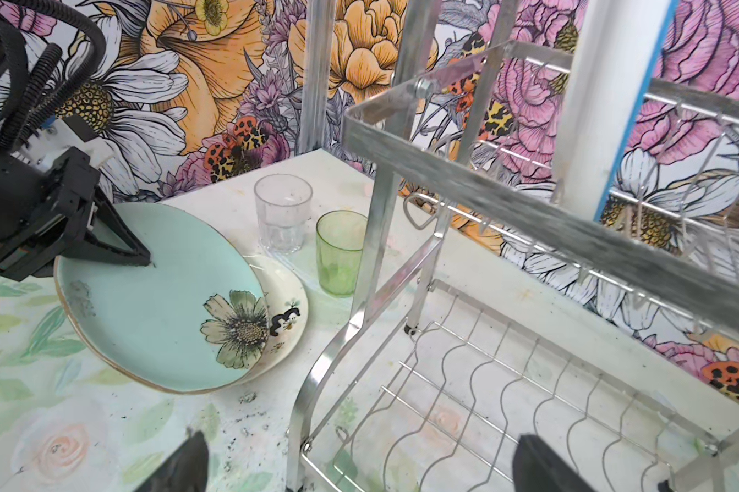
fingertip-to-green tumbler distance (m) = 0.44
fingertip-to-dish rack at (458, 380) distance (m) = 0.39
